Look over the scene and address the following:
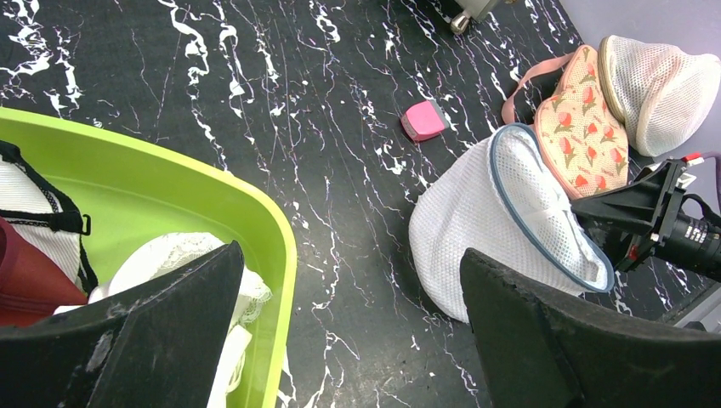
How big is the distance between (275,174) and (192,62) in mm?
148

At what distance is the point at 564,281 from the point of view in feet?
0.942

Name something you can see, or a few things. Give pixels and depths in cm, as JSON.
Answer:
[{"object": "basin", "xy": [171, 195], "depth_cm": 30.1}, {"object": "small block", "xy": [422, 121], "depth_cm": 44.7}]

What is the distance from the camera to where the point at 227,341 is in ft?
0.866

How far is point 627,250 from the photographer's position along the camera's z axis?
1.375 ft

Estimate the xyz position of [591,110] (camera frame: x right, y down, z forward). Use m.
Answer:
(0.356, -0.145, 0.546)

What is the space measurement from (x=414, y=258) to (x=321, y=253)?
9.2 centimetres

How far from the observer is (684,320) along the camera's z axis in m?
0.538

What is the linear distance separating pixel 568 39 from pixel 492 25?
0.616 ft

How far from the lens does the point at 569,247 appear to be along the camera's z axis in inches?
11.76

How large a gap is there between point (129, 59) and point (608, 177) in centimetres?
60.4

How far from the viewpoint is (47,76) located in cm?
32.4

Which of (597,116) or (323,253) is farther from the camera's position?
(597,116)

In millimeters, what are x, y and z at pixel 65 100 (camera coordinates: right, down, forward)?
(-256, -95, 323)

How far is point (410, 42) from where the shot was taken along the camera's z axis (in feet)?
1.688

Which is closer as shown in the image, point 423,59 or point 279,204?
point 279,204

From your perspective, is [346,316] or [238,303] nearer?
[238,303]

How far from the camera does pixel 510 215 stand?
0.959 ft
